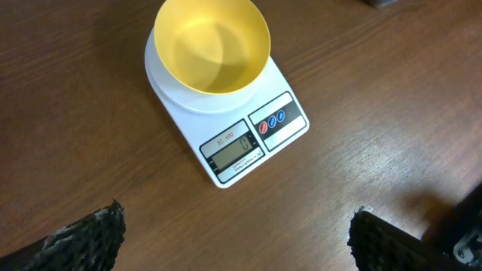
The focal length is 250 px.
Operator: From the TCP, which is closer: the display or the pale yellow bowl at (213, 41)?
Robot: The display.
Operator: Compute the distance along the gripper's forward axis from the finger tips to the scale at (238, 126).
Robot: Approx. 212 mm.
Operator: I need to line up with the scale. How far sideways?
Robot: Left by 4 mm.
